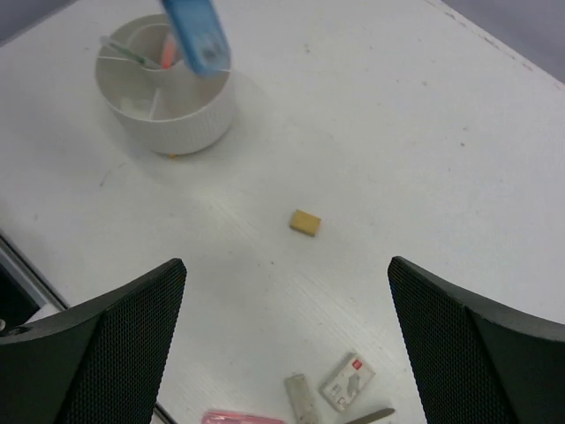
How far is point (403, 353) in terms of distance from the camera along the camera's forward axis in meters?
0.386

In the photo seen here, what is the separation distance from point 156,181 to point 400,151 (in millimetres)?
321

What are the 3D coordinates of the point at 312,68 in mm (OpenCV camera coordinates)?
(33, -217, 503)

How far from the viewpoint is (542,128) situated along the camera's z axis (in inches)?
19.66

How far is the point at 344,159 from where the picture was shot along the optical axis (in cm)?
45.9

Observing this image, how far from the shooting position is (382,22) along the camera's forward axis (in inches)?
21.39

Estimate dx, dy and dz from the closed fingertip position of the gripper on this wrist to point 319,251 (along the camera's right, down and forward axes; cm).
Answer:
(3.7, 2.3, 26.7)

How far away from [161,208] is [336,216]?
21.5cm

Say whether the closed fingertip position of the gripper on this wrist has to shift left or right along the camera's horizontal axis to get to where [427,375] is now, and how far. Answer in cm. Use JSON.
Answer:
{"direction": "right", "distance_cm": 4.5}

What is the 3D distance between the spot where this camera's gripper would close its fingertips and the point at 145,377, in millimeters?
68

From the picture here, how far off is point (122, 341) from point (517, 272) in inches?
18.45

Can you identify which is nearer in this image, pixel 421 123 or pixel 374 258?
pixel 374 258

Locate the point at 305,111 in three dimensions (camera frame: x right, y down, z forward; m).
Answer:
(0.022, -0.146, 0.479)

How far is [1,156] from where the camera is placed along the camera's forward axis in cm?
42.7

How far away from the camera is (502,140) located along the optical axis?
0.488 m

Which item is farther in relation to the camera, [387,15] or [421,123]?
[387,15]

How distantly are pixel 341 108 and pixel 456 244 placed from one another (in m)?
0.237

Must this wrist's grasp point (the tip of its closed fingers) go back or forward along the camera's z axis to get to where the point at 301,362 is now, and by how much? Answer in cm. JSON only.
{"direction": "forward", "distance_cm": 22.6}

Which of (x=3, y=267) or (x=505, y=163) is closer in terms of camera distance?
(x=3, y=267)

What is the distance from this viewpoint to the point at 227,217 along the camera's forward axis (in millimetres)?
422

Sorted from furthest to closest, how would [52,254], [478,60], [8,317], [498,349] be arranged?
[478,60]
[52,254]
[8,317]
[498,349]

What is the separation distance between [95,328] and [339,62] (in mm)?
514

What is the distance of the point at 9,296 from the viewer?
1.196 feet

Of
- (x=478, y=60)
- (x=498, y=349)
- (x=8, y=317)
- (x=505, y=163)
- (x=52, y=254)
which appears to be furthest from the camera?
(x=478, y=60)

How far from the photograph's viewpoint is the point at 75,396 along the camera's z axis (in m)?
0.074

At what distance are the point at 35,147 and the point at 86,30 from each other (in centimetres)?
19.5

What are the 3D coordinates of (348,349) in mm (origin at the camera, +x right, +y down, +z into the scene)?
(65, 146, 383)
